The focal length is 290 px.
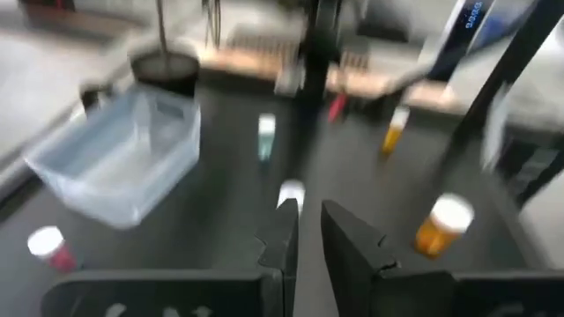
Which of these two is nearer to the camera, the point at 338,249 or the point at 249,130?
the point at 338,249

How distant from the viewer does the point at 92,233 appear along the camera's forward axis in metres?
0.36

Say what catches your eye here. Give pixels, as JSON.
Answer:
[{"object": "white-capped bottle", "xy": [291, 194]}]

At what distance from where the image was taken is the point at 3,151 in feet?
5.01

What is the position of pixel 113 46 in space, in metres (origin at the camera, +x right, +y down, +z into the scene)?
(-1.508, -1.012, 2.487)

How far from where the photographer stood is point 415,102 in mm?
647

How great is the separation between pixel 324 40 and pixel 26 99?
87.66 inches

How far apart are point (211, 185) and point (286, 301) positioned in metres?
0.39

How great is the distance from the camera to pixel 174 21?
108.47 inches

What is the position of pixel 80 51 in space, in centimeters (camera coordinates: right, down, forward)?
(-170.7, -91.7, 236.1)

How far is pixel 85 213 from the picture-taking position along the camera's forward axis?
0.38 m

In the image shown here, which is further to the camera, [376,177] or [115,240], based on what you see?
[376,177]

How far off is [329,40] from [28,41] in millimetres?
2992

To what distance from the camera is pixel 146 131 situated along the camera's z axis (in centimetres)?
50.9

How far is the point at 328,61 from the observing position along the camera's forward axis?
0.56 meters

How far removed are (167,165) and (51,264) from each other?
6.54 inches

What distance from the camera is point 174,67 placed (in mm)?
500

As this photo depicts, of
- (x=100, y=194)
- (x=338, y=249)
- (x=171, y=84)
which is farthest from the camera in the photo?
(x=171, y=84)
